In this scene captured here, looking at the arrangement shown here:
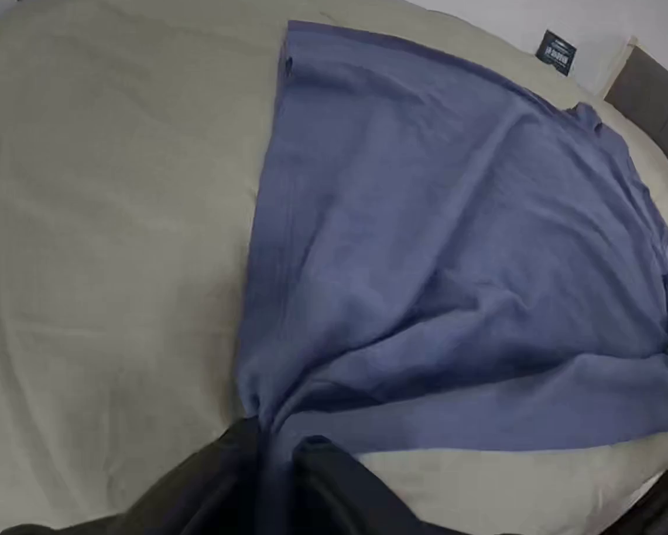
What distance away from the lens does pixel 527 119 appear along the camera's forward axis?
0.336 m

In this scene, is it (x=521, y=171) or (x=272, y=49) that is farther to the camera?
(x=272, y=49)

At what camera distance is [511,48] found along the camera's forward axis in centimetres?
79.7

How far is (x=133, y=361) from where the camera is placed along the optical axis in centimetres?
12.1

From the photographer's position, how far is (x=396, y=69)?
299 mm

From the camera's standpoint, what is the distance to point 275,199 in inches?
6.89

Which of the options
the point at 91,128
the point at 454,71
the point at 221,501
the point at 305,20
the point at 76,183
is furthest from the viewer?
the point at 305,20

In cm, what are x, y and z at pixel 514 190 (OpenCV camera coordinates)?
(14.7, -6.2, 24.1)

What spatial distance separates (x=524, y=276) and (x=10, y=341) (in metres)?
0.292

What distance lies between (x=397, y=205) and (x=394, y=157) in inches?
1.56

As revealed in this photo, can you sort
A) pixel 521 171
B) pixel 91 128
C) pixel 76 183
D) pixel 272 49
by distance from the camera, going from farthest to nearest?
pixel 272 49 → pixel 521 171 → pixel 91 128 → pixel 76 183

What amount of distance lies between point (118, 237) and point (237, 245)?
0.063 metres

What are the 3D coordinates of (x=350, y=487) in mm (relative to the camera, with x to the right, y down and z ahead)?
(6, 51, 67)

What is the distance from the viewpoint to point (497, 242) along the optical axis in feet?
0.666

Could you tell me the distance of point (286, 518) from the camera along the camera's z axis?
79 mm

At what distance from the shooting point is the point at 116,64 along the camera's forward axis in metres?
0.233

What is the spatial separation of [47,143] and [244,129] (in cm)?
14.6

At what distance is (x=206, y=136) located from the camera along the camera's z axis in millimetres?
194

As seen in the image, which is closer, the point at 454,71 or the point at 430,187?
the point at 430,187

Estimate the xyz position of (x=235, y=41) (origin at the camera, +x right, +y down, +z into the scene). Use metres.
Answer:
(-0.095, -0.244, 0.293)

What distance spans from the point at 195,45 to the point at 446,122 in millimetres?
257
